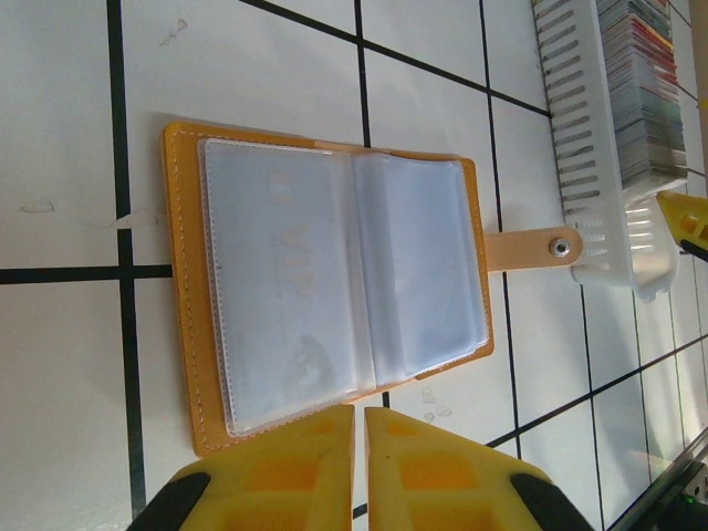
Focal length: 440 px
front-most of the spot at (315, 187), the spot at (583, 454): spot at (315, 187)
the spot at (374, 270)-the spot at (457, 260) closer to camera: spot at (374, 270)
closer: the spot at (293, 175) or the spot at (142, 433): spot at (142, 433)
Euclidean the spot at (208, 102)–the spot at (142, 433) (cm): 10.8
the spot at (208, 102) camera distance (cm): 14.8
